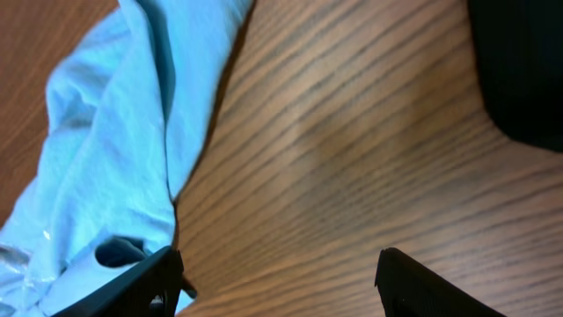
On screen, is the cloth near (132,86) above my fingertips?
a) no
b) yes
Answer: b
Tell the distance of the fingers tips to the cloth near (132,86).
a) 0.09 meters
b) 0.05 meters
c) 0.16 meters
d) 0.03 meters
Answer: c
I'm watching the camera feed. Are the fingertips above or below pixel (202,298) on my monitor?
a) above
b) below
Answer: a
